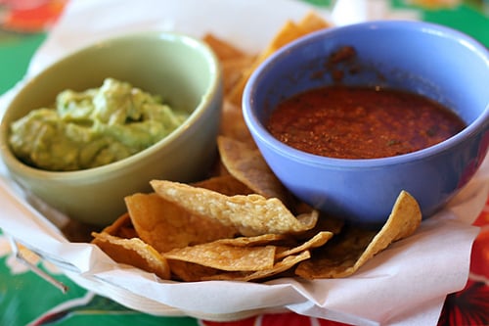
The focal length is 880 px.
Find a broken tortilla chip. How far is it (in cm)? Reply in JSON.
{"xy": [237, 209], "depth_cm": 38.3}
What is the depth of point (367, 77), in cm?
44.0
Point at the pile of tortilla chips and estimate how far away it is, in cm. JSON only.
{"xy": [244, 209], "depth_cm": 38.0}
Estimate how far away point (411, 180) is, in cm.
36.1
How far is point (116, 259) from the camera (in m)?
0.393
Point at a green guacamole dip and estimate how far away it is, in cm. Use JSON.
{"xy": [93, 127], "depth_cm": 42.7}
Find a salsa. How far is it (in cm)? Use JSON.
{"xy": [361, 122], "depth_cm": 40.5}
